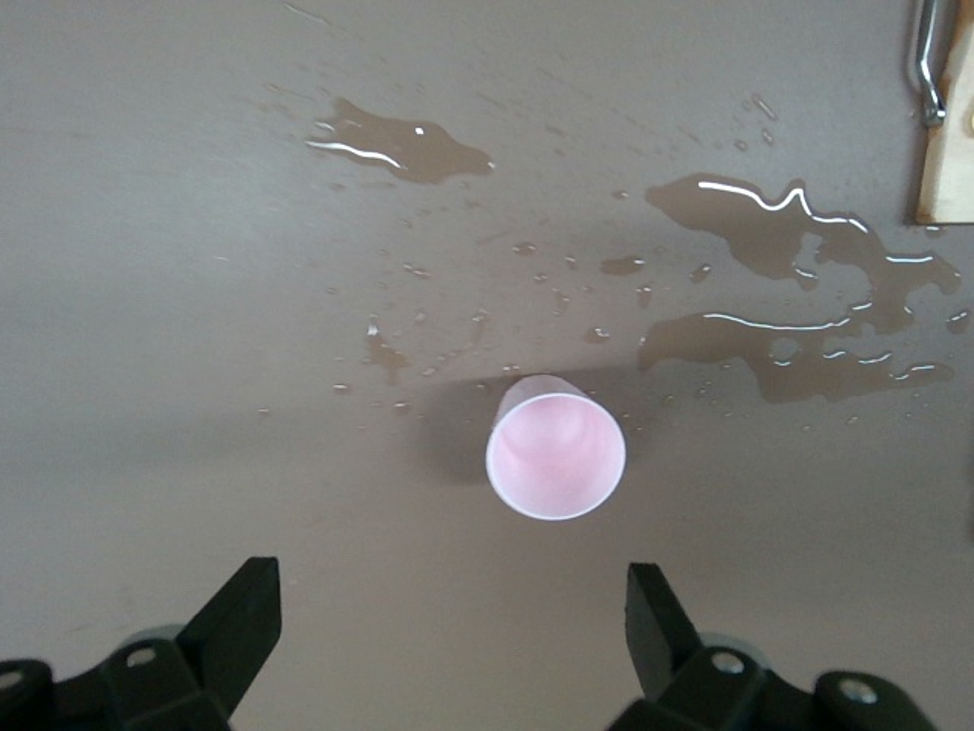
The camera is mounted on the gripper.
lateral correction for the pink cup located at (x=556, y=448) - right: 2.2 inches
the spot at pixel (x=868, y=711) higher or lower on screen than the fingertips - lower
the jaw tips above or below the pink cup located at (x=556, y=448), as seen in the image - below
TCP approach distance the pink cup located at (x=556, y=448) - 9.8 inches
